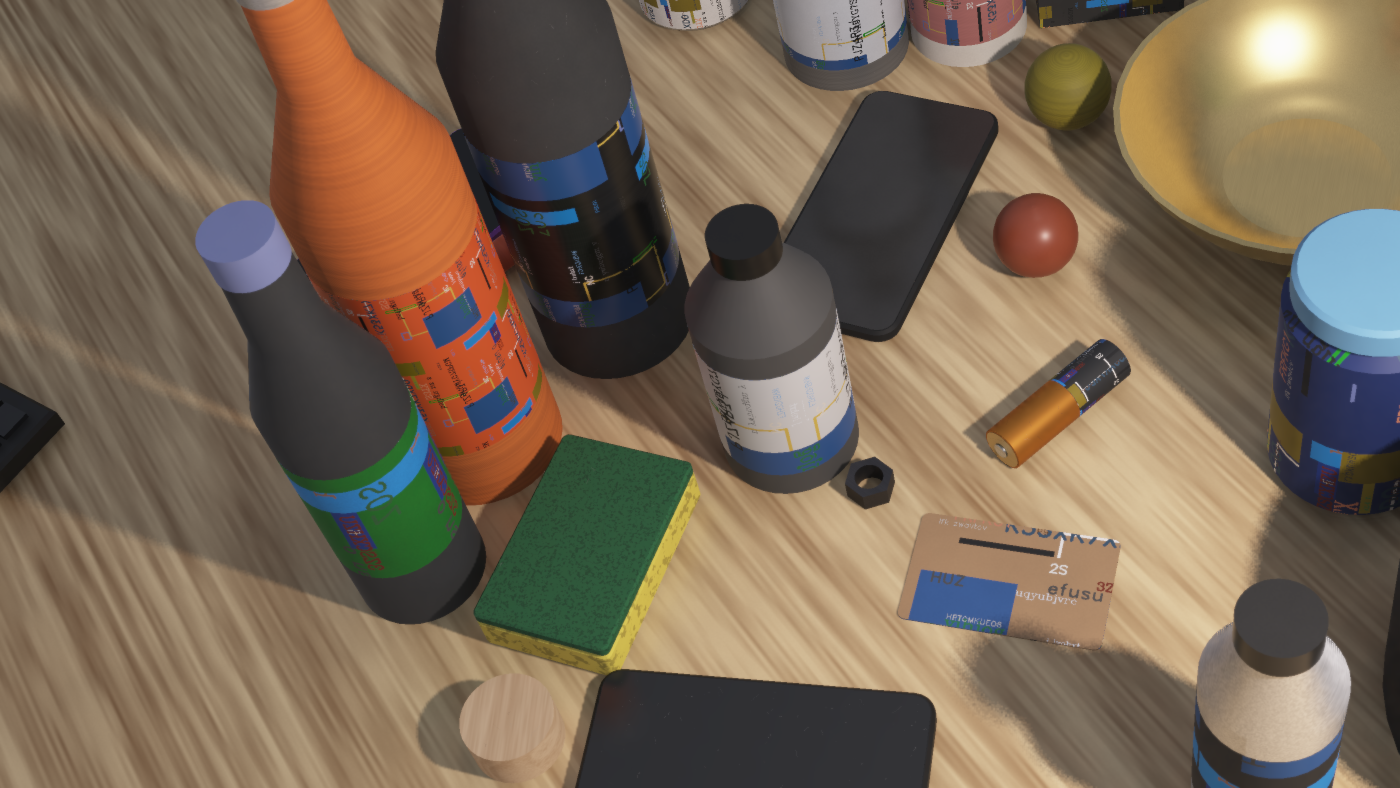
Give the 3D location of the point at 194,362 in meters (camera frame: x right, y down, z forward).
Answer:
(-0.258, -0.016, 0.966)

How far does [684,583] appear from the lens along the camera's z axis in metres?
0.833

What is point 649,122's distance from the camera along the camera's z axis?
3.319ft

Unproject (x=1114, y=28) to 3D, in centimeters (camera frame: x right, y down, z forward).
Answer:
(21.7, -19.1, 99.1)

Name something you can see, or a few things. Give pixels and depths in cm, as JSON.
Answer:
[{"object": "cylinder", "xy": [512, 728], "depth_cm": 78.1}, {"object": "ball", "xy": [1068, 86], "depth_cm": 92.1}]

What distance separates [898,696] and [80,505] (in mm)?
417

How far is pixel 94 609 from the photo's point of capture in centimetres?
88.3

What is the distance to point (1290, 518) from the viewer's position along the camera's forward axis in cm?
79.8

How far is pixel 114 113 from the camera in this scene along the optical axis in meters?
1.096

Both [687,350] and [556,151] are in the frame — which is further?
[687,350]

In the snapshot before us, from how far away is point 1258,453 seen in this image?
2.692ft

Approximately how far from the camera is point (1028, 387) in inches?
33.99

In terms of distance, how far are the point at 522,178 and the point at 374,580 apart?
0.606ft

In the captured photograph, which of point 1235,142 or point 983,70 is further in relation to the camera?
point 983,70

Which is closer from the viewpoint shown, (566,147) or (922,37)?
(566,147)

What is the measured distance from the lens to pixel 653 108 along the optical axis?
40.06 inches

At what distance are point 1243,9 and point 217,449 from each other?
1.792 ft

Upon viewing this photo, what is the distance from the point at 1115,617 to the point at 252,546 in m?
0.396
